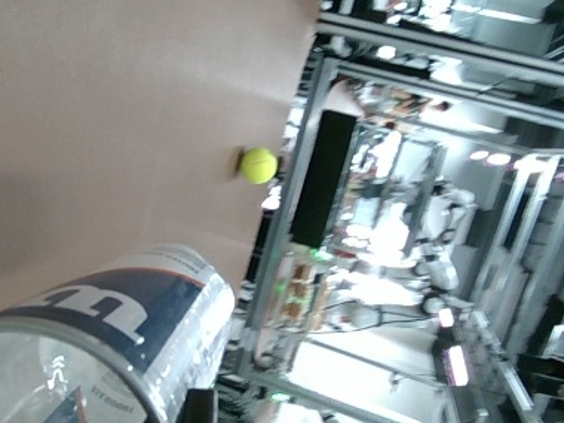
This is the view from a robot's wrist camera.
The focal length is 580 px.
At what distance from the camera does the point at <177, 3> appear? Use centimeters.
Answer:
Approximately 59.9cm.
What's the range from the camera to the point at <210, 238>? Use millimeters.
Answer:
It's about 1025mm away.
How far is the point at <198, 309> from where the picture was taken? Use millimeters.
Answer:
Roughly 206mm from the viewpoint.
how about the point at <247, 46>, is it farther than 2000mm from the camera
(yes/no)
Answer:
No.
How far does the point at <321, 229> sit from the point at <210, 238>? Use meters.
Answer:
About 1.049m apart.
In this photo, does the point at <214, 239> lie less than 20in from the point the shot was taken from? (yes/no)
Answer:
No.
